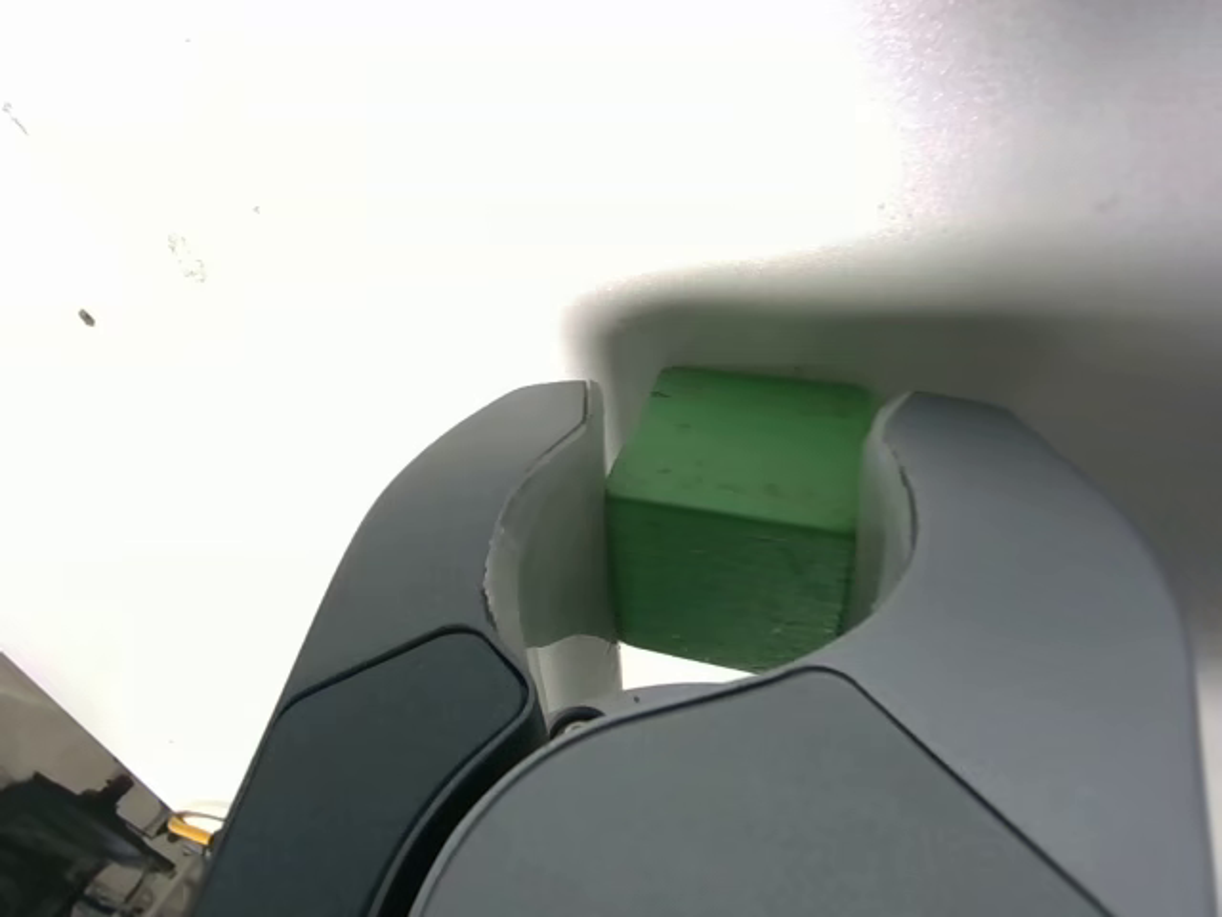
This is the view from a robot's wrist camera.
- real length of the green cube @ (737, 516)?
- I'd guess 5.3 centimeters.
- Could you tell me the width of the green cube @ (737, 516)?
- 3.6 centimeters or so.
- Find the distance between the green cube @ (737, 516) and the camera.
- Around 10.8 centimeters.
